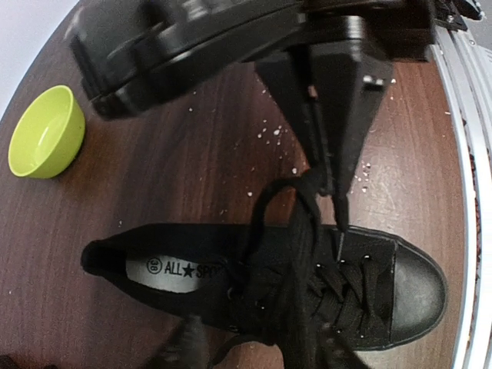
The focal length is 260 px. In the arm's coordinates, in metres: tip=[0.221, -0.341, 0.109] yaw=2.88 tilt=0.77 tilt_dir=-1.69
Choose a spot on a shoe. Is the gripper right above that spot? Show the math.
Shoe: at (269, 284)
Going straight down, the gripper lands at: (265, 314)
Error right in the picture ≈ 0.002 m
Error up in the picture ≈ 0.017 m
Picture right, in the arm's axes = (cos(yaw), sin(yaw)) = (cos(2.88), sin(2.88)) = (-0.966, 0.259)
Picture up, in the arm's axes = (-sin(yaw), cos(yaw)) = (-0.259, -0.966)
Move = error right · picture right + error up · picture up = 0.002 · (-0.966, 0.259) + 0.017 · (-0.259, -0.966) = (-0.006, -0.016) m
Goal = tip + move = (0.221, -0.341) + (-0.006, -0.016) = (0.215, -0.357) m
Length of the move = √((-0.006)² + (-0.016)²) = 0.017 m
Lined up (within 0.02 m)? 0.017 < 0.02, so yes
